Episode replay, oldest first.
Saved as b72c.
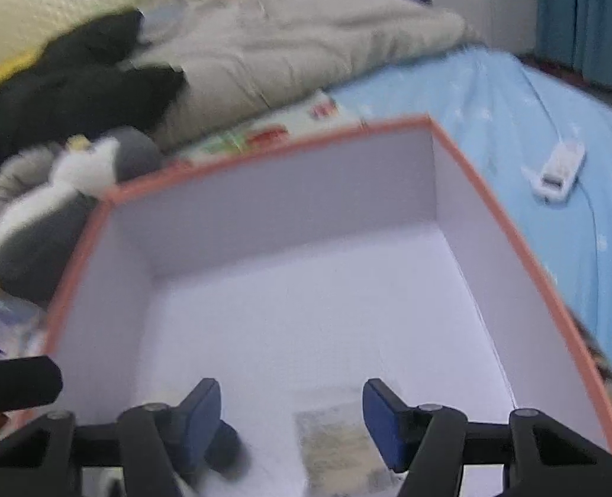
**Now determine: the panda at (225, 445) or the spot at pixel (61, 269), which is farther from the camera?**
The spot at pixel (61, 269)

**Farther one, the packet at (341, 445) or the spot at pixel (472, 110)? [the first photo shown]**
The spot at pixel (472, 110)

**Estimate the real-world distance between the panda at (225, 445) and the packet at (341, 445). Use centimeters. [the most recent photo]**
Approximately 7.7 centimeters

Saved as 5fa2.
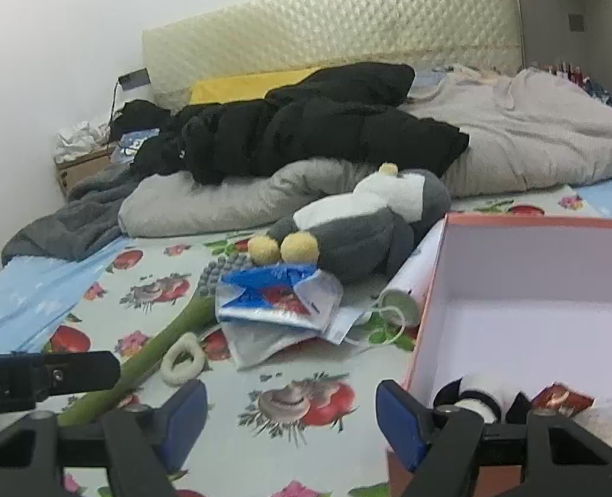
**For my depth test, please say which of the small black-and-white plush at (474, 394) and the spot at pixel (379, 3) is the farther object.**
The spot at pixel (379, 3)

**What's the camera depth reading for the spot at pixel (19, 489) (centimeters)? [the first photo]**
Approximately 5.5 centimeters

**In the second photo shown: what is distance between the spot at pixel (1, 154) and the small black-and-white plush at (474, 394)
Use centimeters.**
Approximately 190.4 centimeters

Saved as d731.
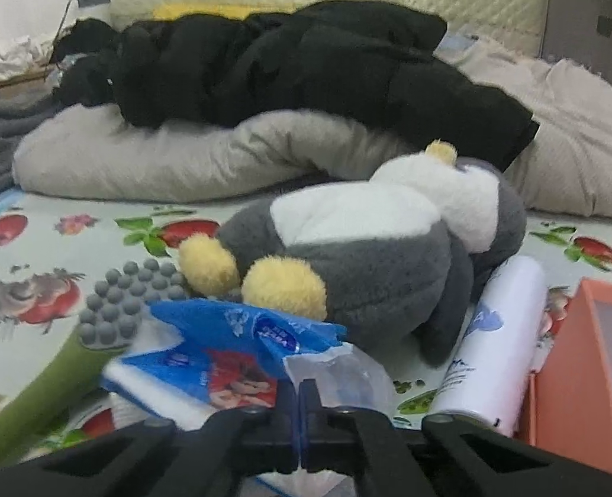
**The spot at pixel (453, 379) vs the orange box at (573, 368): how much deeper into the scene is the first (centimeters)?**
Approximately 5.2 centimeters

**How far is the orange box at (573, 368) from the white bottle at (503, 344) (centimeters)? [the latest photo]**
Approximately 6.9 centimeters

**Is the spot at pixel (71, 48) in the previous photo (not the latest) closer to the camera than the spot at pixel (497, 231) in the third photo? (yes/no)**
No

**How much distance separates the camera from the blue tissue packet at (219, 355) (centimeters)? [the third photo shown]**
Approximately 19.3 centimeters

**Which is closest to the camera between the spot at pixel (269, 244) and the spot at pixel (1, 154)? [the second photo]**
The spot at pixel (269, 244)

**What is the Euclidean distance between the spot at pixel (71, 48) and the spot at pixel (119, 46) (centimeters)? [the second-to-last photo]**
Approximately 26.1 centimeters

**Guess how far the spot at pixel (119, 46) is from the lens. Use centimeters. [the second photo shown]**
Approximately 199.8 centimeters

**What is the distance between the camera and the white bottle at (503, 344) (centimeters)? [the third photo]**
Approximately 27.6 centimeters

